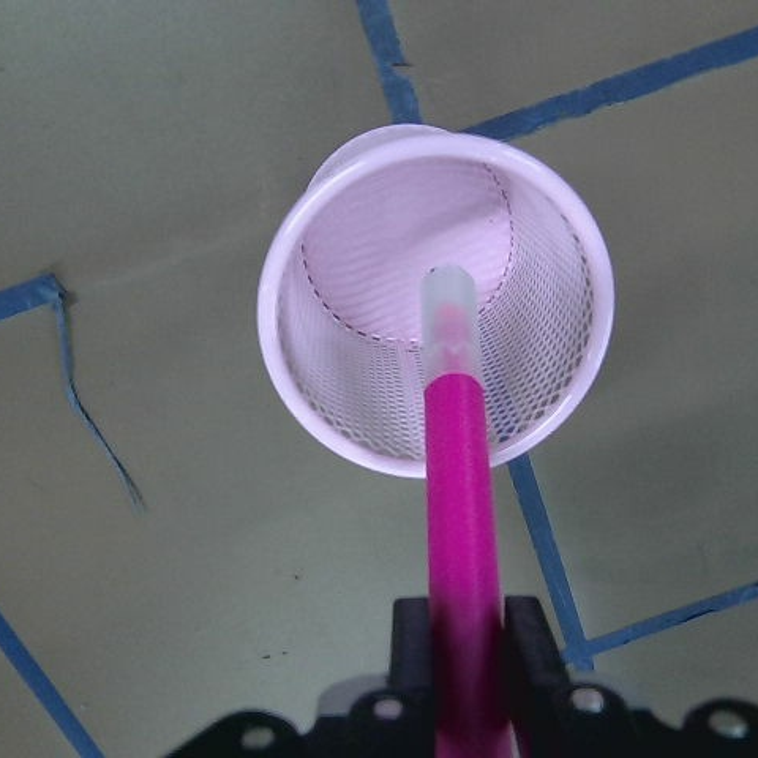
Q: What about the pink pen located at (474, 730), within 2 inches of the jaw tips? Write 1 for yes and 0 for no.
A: 1
